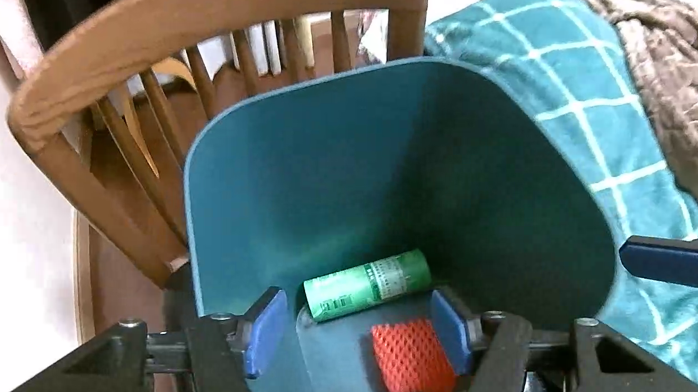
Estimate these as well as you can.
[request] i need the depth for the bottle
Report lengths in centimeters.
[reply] From the look of it, the bottle is 43.9 cm from the camera.
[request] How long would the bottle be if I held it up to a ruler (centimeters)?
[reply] Measured along its longest side, the bottle is about 13.8 cm.
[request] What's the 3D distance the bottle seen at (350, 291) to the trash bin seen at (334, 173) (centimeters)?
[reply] The trash bin seen at (334, 173) lies at a distance from the bottle seen at (350, 291) of about 14.8 cm.
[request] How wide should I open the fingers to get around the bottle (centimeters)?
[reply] To fit around the bottle, the fingers should spread 4.7 cm.
